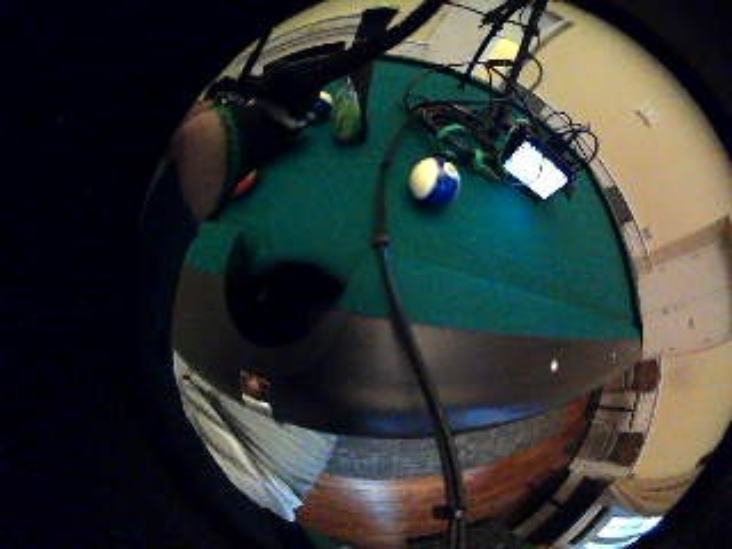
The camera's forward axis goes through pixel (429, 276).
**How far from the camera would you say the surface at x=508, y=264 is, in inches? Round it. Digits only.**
9

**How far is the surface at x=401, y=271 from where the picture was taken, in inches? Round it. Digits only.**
6

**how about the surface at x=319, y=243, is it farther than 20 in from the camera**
No.

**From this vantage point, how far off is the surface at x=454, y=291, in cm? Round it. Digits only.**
17

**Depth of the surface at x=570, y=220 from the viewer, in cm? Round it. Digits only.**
37

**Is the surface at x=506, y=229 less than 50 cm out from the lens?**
Yes.

